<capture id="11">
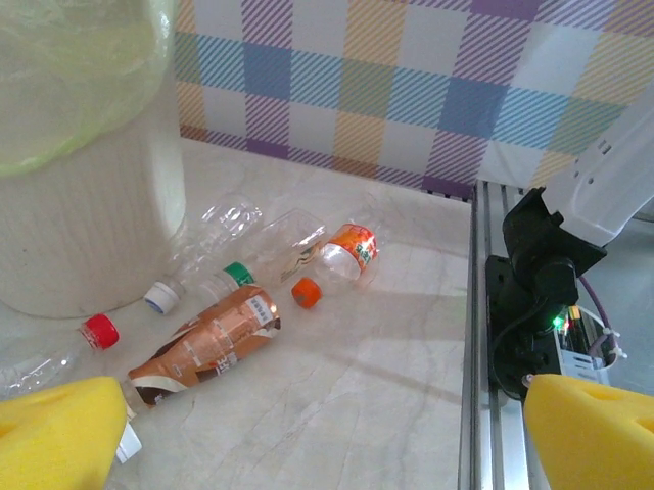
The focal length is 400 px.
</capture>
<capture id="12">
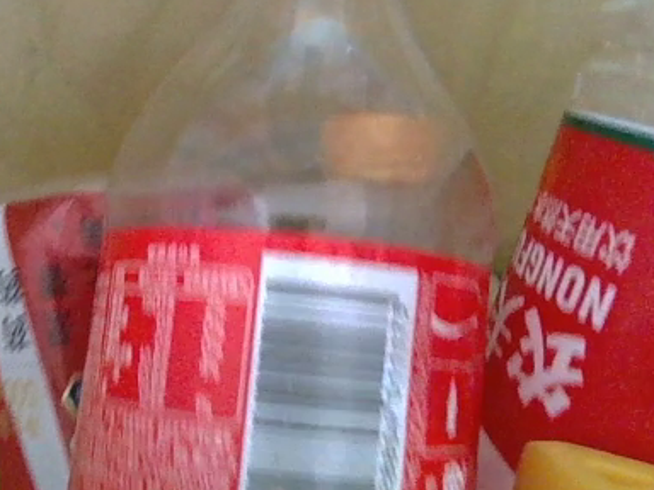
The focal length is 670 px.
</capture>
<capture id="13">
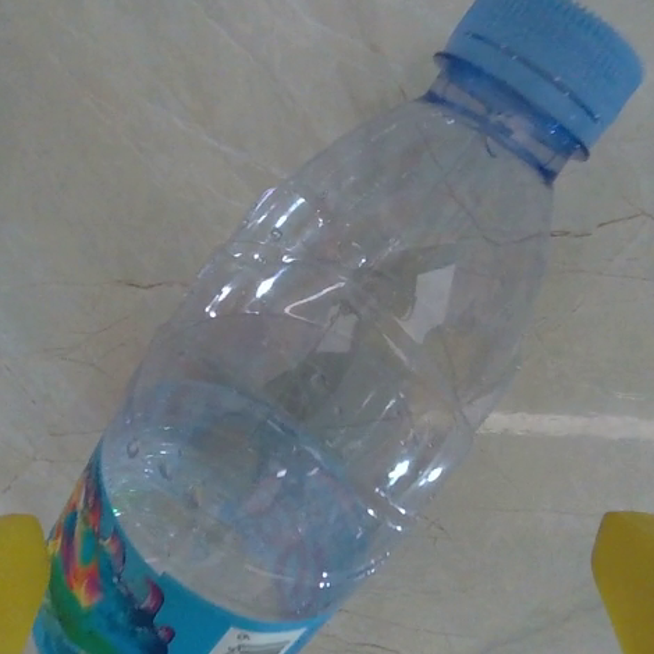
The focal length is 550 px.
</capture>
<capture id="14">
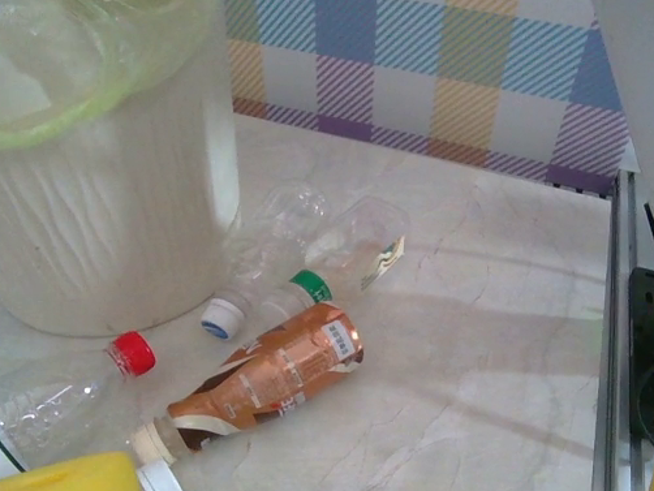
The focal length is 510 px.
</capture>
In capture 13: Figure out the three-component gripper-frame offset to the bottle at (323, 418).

Roughly 0.001 m right, 0.012 m up and 0.020 m forward.

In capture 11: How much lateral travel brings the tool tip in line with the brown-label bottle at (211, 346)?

Looks like 0.095 m left.

